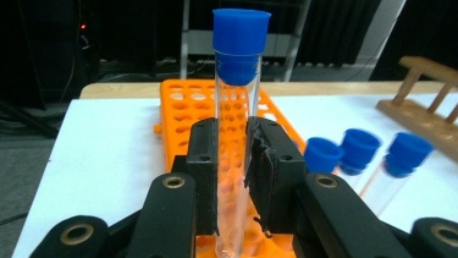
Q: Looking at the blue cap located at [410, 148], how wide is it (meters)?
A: 0.015 meters
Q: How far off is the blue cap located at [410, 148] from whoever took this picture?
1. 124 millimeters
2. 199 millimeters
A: 1
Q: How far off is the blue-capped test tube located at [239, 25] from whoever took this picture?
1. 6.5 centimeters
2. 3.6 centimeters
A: 1
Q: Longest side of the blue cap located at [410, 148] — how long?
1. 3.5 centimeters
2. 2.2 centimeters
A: 2
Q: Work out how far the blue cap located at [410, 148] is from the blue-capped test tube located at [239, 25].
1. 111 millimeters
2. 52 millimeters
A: 1
